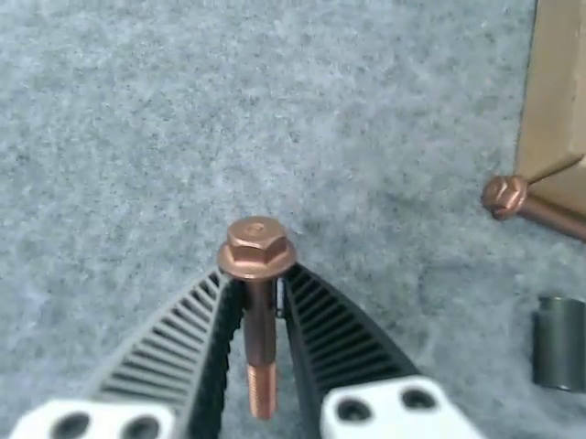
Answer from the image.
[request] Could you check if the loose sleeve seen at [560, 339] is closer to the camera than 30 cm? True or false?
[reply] True.
